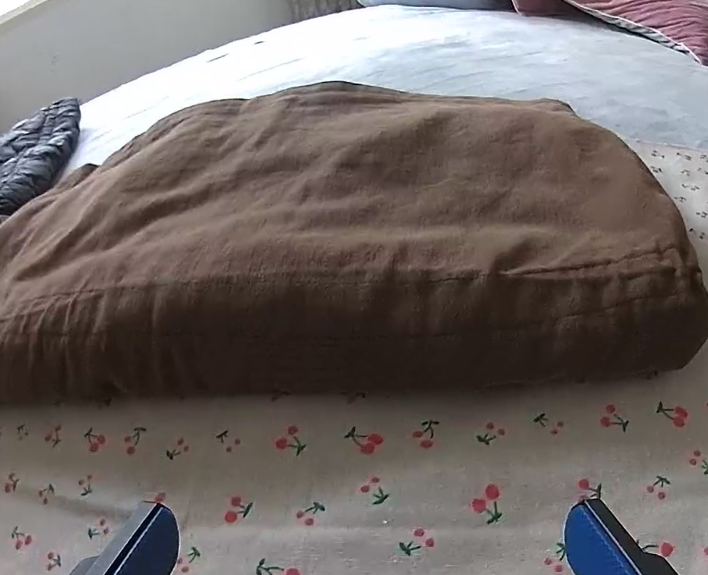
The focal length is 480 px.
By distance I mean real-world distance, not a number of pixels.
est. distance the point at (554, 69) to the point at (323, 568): 771 millimeters.
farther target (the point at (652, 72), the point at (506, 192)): The point at (652, 72).
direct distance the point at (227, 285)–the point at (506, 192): 179 millimeters.
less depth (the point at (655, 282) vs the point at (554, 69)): The point at (655, 282).
